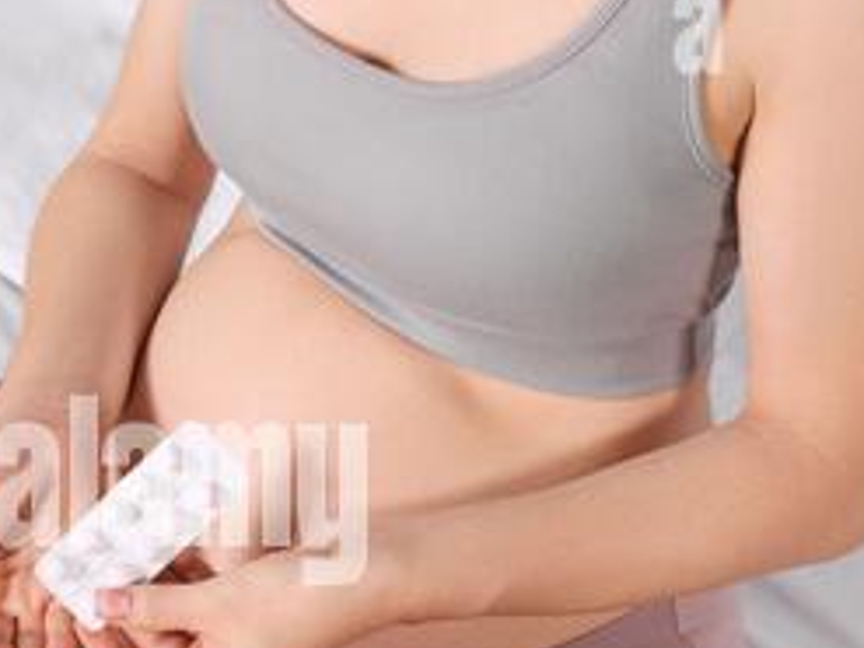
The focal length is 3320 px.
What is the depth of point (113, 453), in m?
1.56
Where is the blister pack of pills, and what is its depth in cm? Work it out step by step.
Position in the image: (145, 520)
Edge pixels: (54, 597), (225, 446)
Size in the image = sqrt((225 - 54)^2 + (597 - 446)^2) = 228 px
Real size: about 10.1 cm
Distance = focal length * real size / size in the image = 3320 * 10.1 / 228 = 147.1 cm
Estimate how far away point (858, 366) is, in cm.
136.2
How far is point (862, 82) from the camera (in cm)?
132.6
